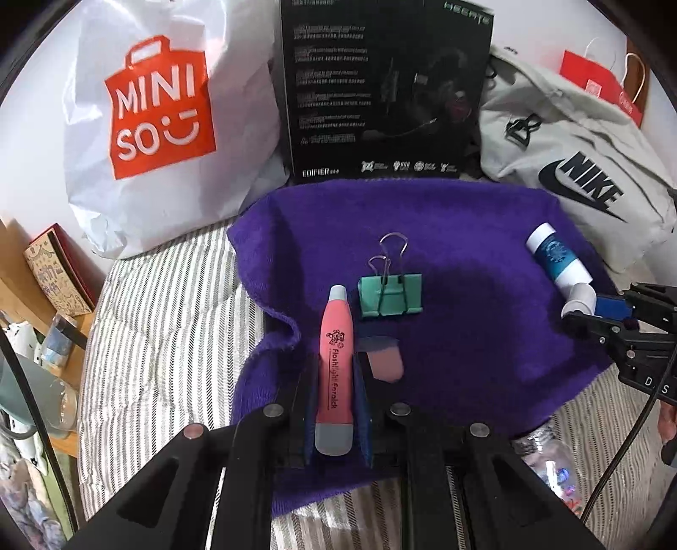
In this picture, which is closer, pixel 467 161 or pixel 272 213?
pixel 272 213

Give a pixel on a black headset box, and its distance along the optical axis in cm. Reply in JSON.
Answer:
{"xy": [380, 89], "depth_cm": 18.6}

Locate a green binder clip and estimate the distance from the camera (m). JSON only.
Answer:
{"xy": [390, 296], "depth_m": 0.166}

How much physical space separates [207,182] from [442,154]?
0.252 meters

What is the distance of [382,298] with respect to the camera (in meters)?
0.166

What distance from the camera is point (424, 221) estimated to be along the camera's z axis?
223 mm

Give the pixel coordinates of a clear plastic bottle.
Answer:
[548,458]

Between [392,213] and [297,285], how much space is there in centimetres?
10.9

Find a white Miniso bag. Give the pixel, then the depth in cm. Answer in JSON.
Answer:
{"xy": [160, 127], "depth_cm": 11.8}

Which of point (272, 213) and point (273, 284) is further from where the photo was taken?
point (272, 213)

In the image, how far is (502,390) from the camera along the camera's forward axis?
13.9cm

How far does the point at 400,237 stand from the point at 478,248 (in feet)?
0.248

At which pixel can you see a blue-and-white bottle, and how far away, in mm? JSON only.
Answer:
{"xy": [556, 258], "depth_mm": 172}

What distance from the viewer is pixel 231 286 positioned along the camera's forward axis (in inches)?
7.68

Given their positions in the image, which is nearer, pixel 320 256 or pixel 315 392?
pixel 315 392

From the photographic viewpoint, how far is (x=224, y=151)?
0.165 metres

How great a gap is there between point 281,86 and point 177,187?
0.127 m

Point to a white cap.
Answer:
(580, 299)

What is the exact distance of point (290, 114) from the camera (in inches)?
7.77

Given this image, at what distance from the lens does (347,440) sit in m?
0.098

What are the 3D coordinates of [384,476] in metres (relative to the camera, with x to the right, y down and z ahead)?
(0.028, 0.101, 0.116)

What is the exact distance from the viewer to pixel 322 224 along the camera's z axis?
209 millimetres

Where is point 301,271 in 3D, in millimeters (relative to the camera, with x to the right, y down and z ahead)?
(-25, -17, 191)
